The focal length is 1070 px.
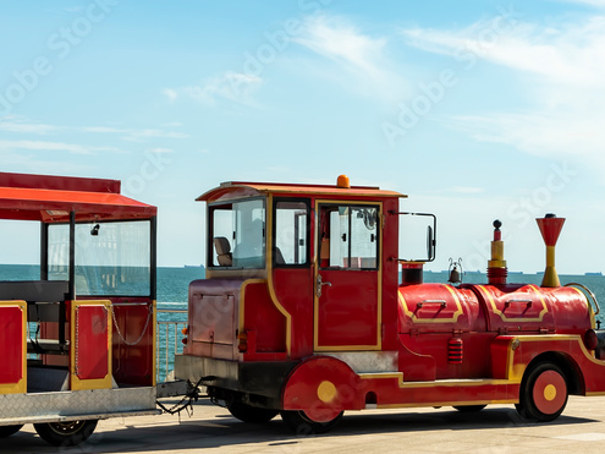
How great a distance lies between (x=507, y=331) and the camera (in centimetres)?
1403

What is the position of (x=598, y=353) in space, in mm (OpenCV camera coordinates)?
(4071, 1732, 14400)

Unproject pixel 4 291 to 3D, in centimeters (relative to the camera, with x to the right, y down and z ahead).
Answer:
(-334, 73, 1219)

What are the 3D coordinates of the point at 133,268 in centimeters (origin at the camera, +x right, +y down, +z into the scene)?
(-191, 48, 1222)

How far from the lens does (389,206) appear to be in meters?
12.9

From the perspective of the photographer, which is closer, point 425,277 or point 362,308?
point 362,308

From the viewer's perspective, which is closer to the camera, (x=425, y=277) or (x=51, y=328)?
(x=51, y=328)

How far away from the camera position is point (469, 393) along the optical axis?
44.1ft

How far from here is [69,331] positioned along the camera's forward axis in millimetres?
11713

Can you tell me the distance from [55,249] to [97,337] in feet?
5.68

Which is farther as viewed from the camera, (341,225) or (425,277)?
(425,277)

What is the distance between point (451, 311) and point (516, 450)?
2930mm

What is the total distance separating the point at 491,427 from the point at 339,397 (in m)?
2.17

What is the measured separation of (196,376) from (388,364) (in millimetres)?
2386

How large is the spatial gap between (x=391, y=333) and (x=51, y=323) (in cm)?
402

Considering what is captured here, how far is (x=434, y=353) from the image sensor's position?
13556 mm

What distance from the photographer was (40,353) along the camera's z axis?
487 inches

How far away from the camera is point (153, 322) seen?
12.1 m

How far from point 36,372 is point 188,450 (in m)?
2.11

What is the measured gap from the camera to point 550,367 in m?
14.0

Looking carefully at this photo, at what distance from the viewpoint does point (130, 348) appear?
1235 centimetres
